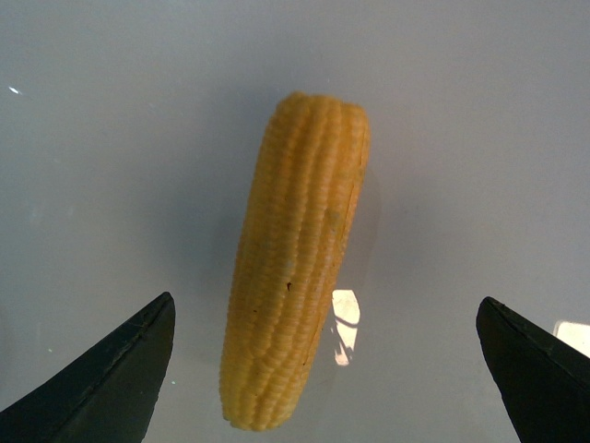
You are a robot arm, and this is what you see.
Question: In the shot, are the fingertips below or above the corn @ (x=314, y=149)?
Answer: Below.

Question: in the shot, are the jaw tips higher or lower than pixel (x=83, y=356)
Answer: Higher.

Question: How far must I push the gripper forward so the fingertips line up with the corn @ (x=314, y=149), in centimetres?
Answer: Approx. 7 cm.

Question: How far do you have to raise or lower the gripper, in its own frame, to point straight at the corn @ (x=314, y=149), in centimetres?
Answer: Up by 2 cm.

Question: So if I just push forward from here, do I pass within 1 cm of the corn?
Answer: No.

